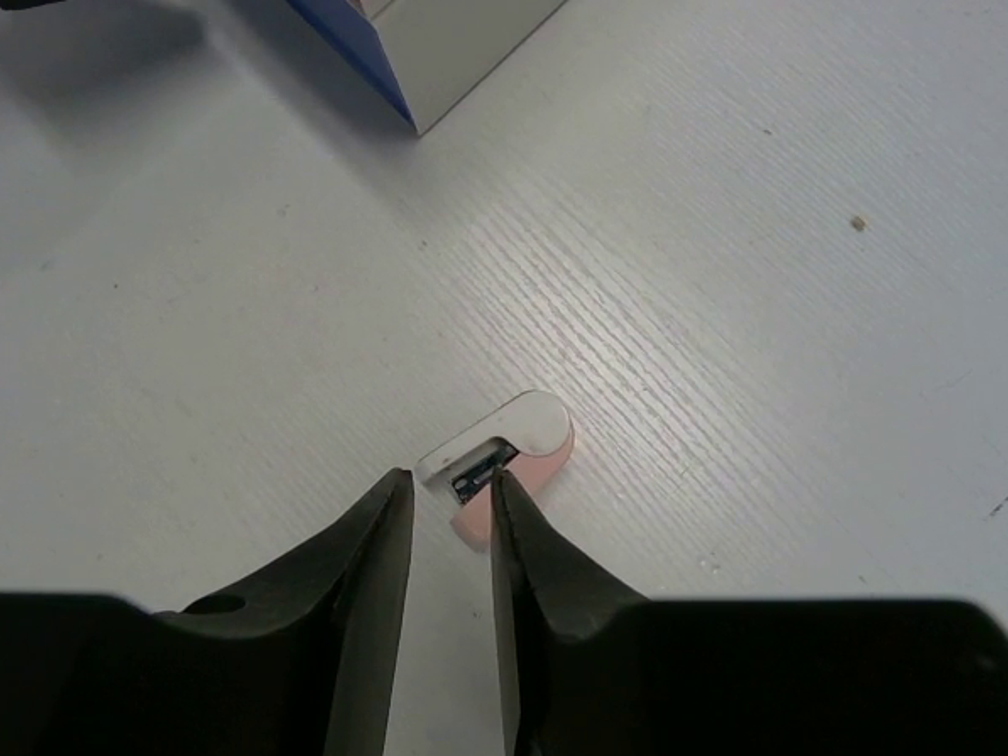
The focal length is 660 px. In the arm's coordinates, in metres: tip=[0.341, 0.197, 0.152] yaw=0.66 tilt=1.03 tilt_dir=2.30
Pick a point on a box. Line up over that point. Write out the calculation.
Box: pixel (423, 48)
Going straight down, the gripper lands at: (500, 496)
Offset right in the image ≈ -0.026 m
Offset up in the image ≈ 0.172 m
Image right, in the arm's axes = (cos(yaw), sin(yaw)) = (cos(0.66), sin(0.66)) = (0.790, 0.613)
Image up, in the arm's axes = (-sin(yaw), cos(yaw)) = (-0.613, 0.790)
Move = offset right × image right + offset up × image up = -0.026 × (0.790, 0.613) + 0.172 × (-0.613, 0.790) = (-0.126, 0.120) m
Target = tip + move = (0.341, 0.197) + (-0.126, 0.120) = (0.215, 0.317) m
Distance to move = √((-0.126)² + 0.120²) = 0.174 m
Already lined up (within 0.02 m)? 0.174 ≥ 0.02, so no
